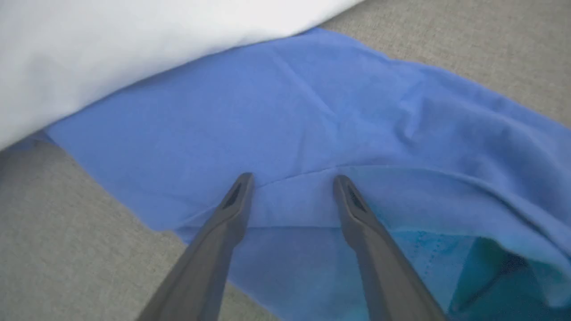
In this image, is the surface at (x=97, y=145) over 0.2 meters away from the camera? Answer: Nope.
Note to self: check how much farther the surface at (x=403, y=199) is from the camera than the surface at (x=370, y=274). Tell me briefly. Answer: By about 0.030 meters.
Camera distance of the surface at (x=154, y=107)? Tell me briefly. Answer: Around 0.114 meters.
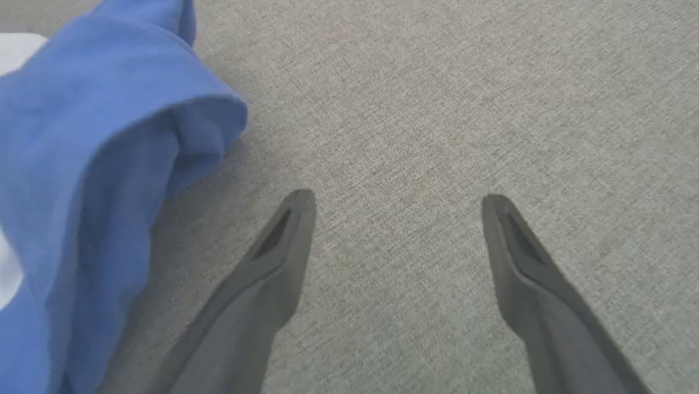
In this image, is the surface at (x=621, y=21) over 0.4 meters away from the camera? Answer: Nope.
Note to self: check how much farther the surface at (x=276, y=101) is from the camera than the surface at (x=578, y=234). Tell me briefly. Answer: By about 0.042 meters.
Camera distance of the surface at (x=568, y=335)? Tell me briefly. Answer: Around 0.069 meters.
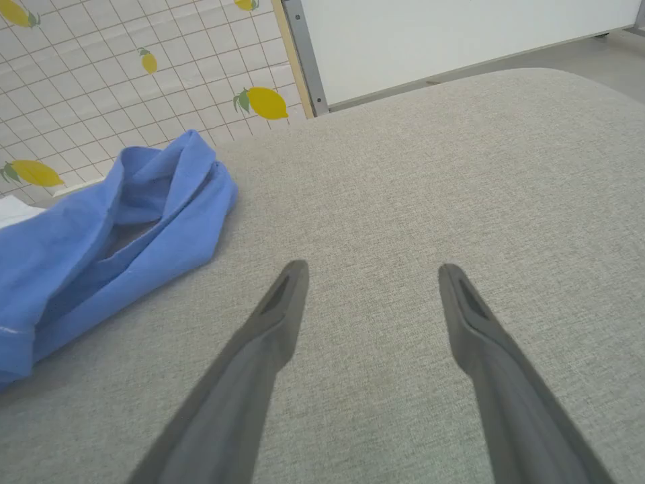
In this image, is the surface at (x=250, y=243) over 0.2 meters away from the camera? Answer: Yep.
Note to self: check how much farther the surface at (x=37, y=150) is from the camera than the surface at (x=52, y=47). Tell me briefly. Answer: By about 0.139 meters.
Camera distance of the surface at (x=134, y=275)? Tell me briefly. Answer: Around 0.215 meters.
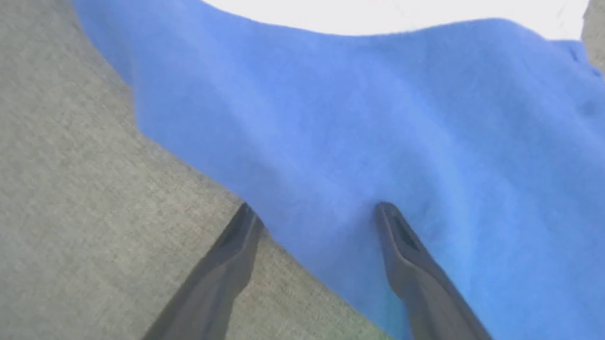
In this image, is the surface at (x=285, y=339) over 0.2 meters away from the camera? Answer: Nope.
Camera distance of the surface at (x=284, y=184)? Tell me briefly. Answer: Around 0.094 meters.
